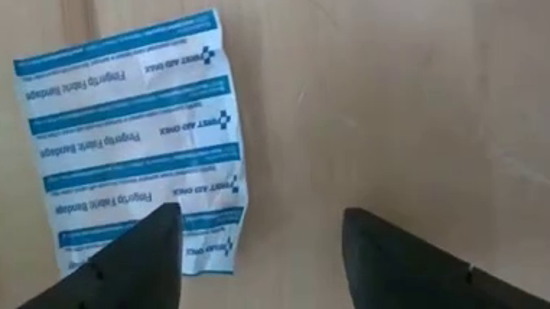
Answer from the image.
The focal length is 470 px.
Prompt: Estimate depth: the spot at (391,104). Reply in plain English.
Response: Somewhere near 4.0 inches.

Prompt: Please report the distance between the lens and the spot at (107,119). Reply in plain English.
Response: Around 4.4 inches.

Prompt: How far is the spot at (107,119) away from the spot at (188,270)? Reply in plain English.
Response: Around 1.7 inches.

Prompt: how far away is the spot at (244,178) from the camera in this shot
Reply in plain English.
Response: The depth is 4.3 inches.

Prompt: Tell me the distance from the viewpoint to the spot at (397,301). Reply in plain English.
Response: I'd say 3.2 inches.

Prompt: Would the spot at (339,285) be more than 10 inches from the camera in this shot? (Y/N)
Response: N

